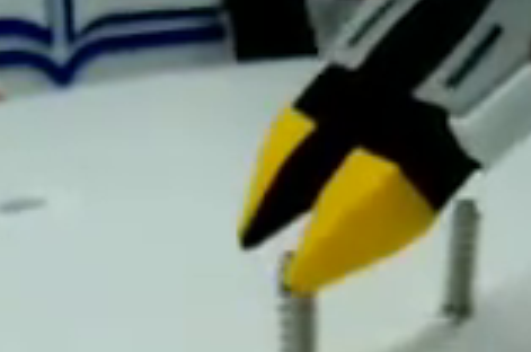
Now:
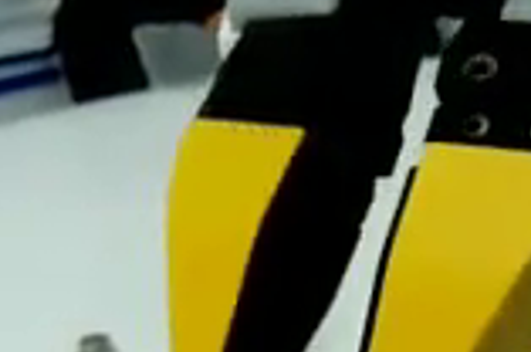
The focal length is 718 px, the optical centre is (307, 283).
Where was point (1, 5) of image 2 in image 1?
out of view
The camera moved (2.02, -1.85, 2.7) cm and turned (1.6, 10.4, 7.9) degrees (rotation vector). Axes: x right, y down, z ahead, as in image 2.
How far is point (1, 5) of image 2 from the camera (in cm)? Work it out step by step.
Match in image 1: out of view, so can't triangulate
Depth by eye ≈ 224.0 cm
